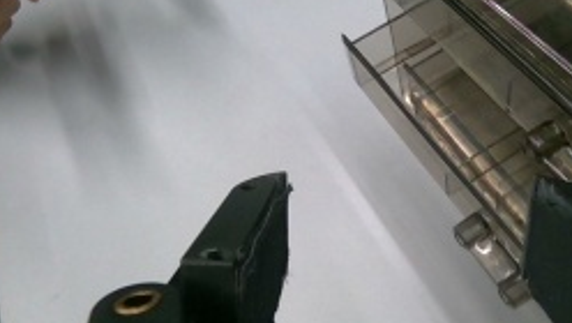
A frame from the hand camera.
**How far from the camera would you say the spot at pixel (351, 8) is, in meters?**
The depth is 0.33 m.

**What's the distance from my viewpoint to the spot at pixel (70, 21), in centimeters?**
About 43 cm from the camera.

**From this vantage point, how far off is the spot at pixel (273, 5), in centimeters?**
I'd say 36 cm.

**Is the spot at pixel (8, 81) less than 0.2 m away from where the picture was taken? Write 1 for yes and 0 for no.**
0

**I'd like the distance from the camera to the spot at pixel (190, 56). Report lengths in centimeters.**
36 cm or so.

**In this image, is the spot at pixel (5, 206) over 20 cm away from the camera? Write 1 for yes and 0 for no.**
1

